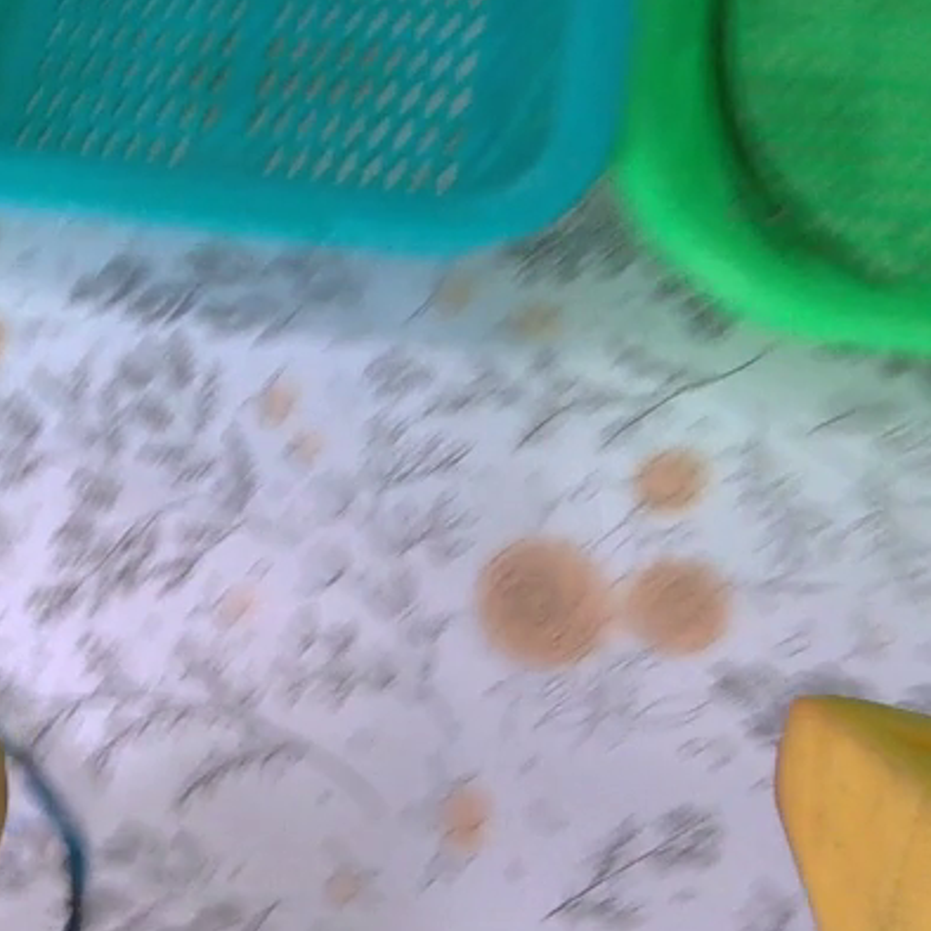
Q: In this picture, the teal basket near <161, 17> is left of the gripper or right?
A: Horizontally, the teal basket near <161, 17> is offset from the gripper to the left.
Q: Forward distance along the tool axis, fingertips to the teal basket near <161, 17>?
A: Projected onto the approach axis, the distance from the fingertips to the teal basket near <161, 17> comes to 31 centimeters.
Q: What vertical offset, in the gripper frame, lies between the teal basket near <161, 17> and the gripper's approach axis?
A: The up/down move of the end effector in its own frame that lines it up with the teal basket near <161, 17> is 5 centimeters up.
